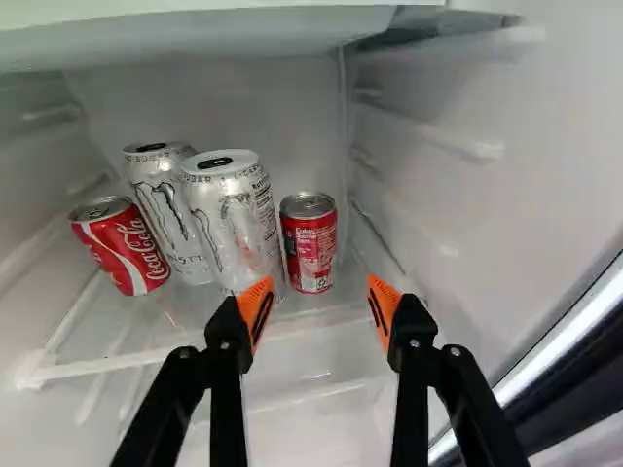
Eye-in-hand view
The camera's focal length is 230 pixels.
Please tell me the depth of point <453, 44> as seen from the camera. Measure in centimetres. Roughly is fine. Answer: 17
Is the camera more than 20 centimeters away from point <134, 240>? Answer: Yes
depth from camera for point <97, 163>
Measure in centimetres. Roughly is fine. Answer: 32
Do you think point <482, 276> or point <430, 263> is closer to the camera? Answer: point <482, 276>
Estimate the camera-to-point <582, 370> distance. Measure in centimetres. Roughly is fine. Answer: 13
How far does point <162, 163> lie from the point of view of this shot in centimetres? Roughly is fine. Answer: 20
